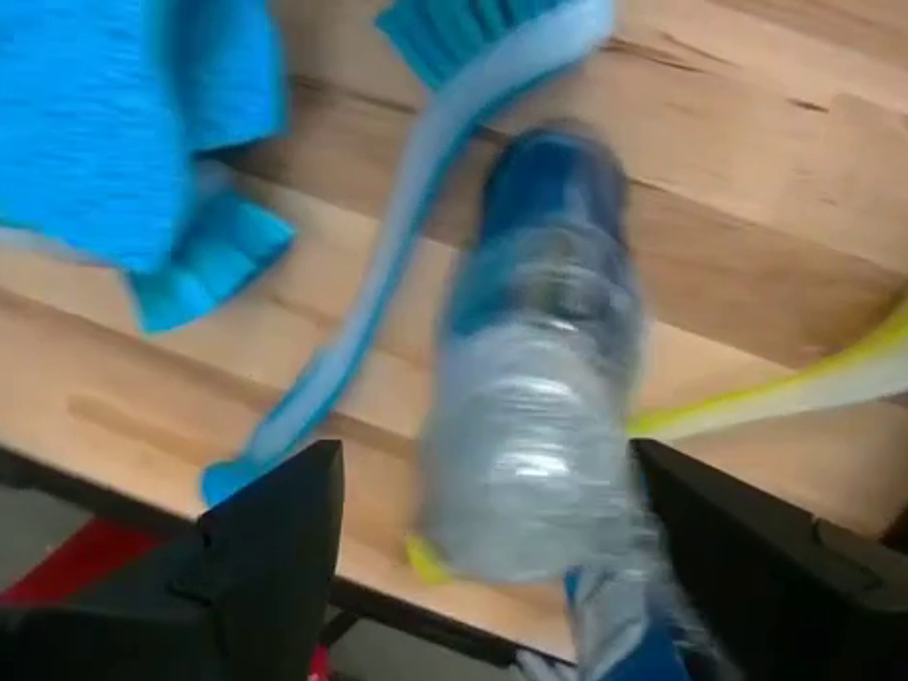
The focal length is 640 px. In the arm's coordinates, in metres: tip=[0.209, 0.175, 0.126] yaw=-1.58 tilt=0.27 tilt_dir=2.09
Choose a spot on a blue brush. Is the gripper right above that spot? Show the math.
Blue brush: at (383, 275)
Spot straight below the gripper: (555, 226)
Error right in the image ≈ -0.061 m
Error up in the image ≈ -0.019 m
Image right, in the arm's axes = (cos(yaw), sin(yaw)) = (cos(-1.58), sin(-1.58)) = (-0.009, -1.000)
Image up, in the arm's axes = (-sin(yaw), cos(yaw)) = (1.000, -0.009)
Move = error right * image right + error up * image up = -0.061 * (-0.009, -1.000) + (-0.019) * (1.000, -0.009) = (-0.018, 0.061) m
Goal = tip + move = (0.209, 0.175) + (-0.018, 0.061) = (0.191, 0.236) m
Distance to move = sqrt((-0.018)^2 + 0.061^2) = 0.064 m
Lined up (within 0.02 m)? 0.064 >= 0.02, so no
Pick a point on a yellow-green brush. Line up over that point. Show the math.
Yellow-green brush: at (893, 364)
Spot straight below the gripper: (555, 226)
Error right in the image ≈ 0.112 m
Error up in the image ≈ -0.031 m
Image right, in the arm's axes = (cos(yaw), sin(yaw)) = (cos(-1.58), sin(-1.58)) = (-0.009, -1.000)
Image up, in the arm's axes = (-sin(yaw), cos(yaw)) = (1.000, -0.009)
Move = error right * image right + error up * image up = 0.112 * (-0.009, -1.000) + (-0.031) * (1.000, -0.009) = (-0.032, -0.112) m
Goal = tip + move = (0.209, 0.175) + (-0.032, -0.112) = (0.177, 0.063) m
Distance to move = sqrt((-0.032)^2 + (-0.112)^2) = 0.116 m
Lined up to begin with (within 0.02 m)? 0.116 >= 0.02, so no
